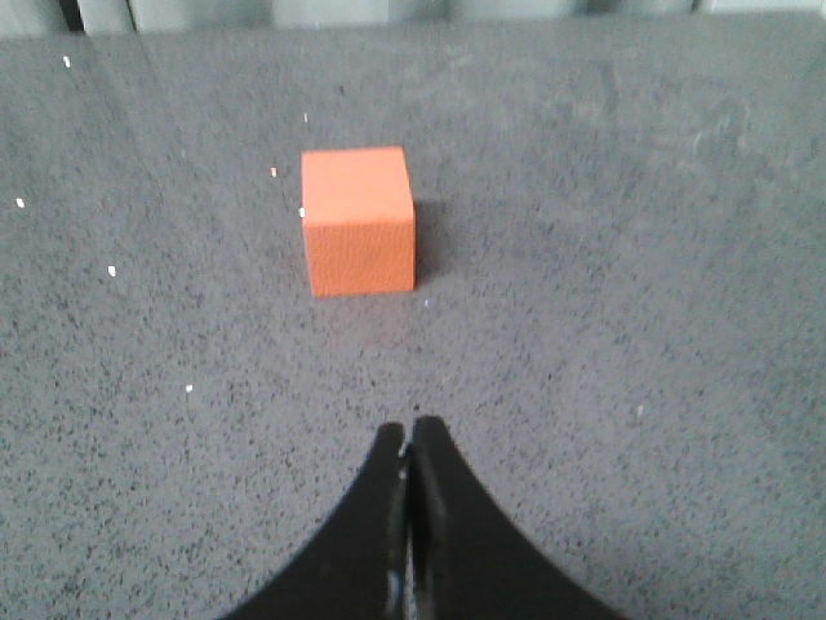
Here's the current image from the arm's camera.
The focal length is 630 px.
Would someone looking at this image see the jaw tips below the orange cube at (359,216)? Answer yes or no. Yes.
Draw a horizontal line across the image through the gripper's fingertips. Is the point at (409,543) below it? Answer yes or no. Yes.
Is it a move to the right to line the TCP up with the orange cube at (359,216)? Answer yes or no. No.
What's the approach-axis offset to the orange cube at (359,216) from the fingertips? 227 mm.
